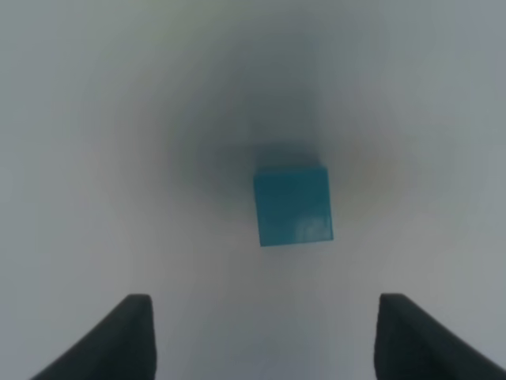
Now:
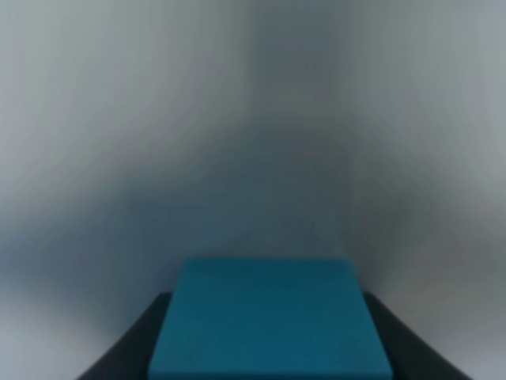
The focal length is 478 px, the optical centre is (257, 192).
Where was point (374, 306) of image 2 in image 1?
on the gripper
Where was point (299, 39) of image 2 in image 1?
[294, 136]
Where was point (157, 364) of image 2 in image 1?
on the gripper
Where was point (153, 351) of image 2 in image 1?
on the gripper
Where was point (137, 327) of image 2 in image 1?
on the gripper
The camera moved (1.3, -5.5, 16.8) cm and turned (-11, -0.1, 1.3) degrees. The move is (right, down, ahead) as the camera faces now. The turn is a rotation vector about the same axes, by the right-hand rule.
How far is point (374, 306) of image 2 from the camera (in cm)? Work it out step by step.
Same point in image 1: it moves with the camera, so can't triangulate
Depth by eye ≈ 11.0 cm
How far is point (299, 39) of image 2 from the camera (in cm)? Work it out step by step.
Same point in image 1: (294, 136)
Lens distortion: small
Corrected for the turn = (294, 136) rotated by (11, 0.1, -1.3) degrees = (294, 39)
Disparity in x = 294 - 299 = -5 px, too small to triangulate
Depth by eye ≈ 10.0 cm
